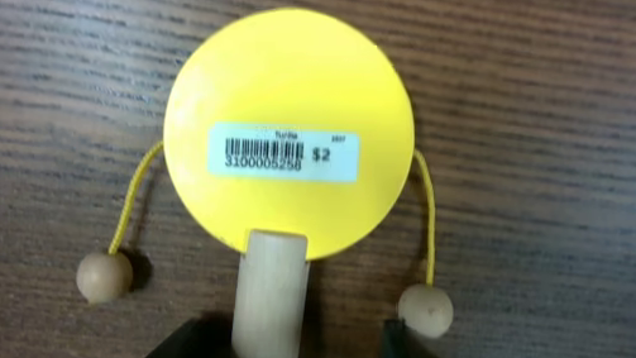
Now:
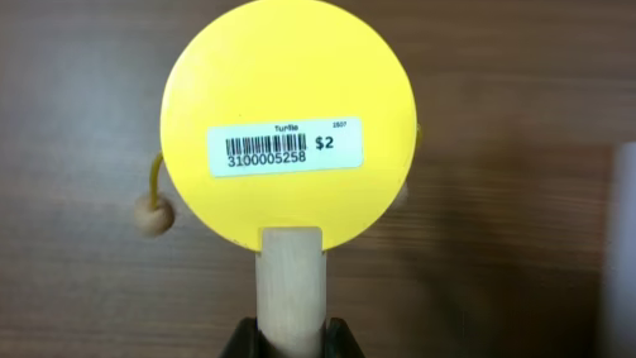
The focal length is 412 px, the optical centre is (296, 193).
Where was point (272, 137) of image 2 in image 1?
moved
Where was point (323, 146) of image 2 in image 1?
moved
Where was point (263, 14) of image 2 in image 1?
moved
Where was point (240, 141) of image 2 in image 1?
moved
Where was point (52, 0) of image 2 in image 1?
out of view
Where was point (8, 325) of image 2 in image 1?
out of view
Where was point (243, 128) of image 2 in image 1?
moved
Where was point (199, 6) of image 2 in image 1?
out of view
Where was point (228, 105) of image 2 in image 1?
moved
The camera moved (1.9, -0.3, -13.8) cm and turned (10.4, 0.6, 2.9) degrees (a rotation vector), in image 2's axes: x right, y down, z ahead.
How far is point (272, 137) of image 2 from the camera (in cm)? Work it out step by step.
Match in image 1: it moved, so can't triangulate
Estimated depth ≈ 8.5 cm
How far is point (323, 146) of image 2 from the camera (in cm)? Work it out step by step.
Match in image 1: it moved, so can't triangulate
Estimated depth ≈ 8.6 cm
